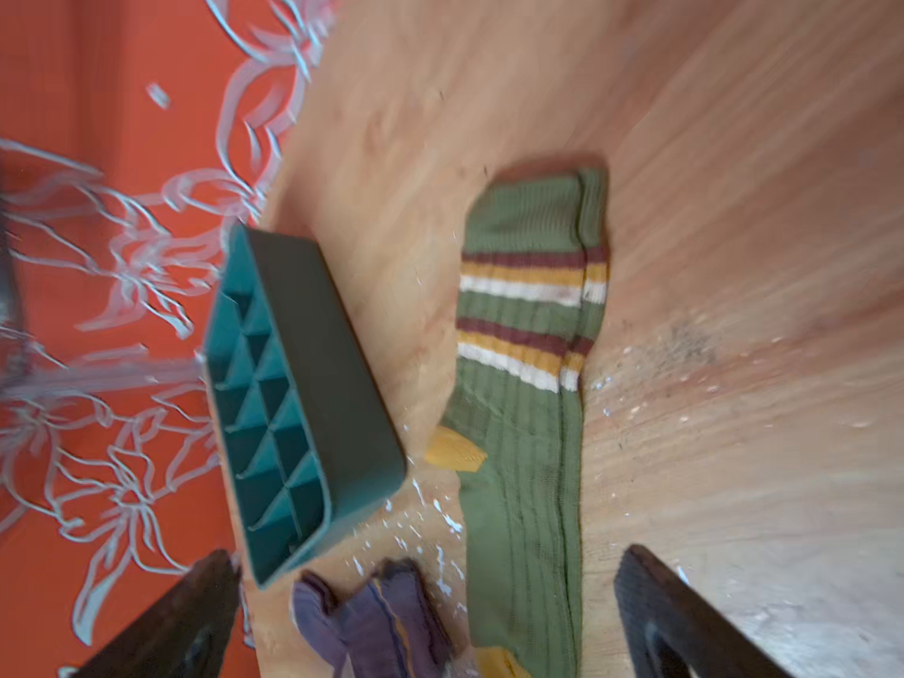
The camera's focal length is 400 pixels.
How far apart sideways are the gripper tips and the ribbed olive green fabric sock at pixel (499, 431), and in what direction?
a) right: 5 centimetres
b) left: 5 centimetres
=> a)
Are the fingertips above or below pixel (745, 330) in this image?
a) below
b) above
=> a)
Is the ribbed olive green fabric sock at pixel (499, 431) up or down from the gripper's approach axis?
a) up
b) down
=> b)
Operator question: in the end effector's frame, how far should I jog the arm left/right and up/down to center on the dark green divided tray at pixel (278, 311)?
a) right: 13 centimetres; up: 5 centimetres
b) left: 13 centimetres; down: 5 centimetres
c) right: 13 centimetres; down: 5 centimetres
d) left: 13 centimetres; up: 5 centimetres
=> b)
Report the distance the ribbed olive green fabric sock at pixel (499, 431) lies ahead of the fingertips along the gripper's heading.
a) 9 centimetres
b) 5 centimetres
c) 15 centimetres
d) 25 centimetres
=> c)
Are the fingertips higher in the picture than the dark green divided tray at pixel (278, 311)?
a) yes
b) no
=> b)
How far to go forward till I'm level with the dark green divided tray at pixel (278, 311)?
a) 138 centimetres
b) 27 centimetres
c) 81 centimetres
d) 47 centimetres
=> b)
